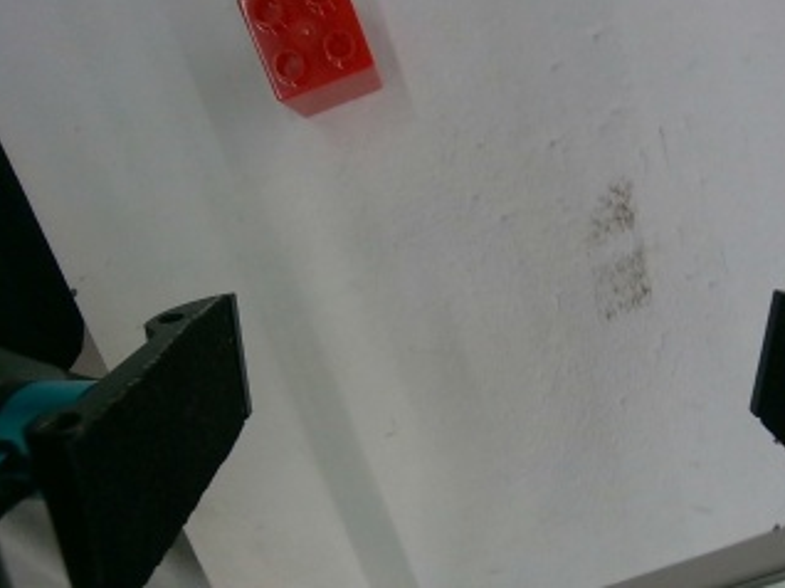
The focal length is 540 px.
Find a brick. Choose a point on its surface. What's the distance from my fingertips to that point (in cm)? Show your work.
Where the fingertips would meet: at (483, 322), depth ≈ 11.2 cm
Brick: at (307, 45), depth ≈ 16.0 cm
Forward = object depth - fingertip depth = 16.0 - 11.2 = 4.8 cm
Right of the fingertips ≈ -4.9 cm
Down from the fingertips ≈ -8.0 cm
Straight-line distance = sqrt(forward^2 + right^2 + down^2) = sqrt(4.8^2 + (-4.9)^2 + (-8.0)^2) = 10.5 cm
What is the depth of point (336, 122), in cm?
20.4
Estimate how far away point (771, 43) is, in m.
0.210
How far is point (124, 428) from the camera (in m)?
0.065
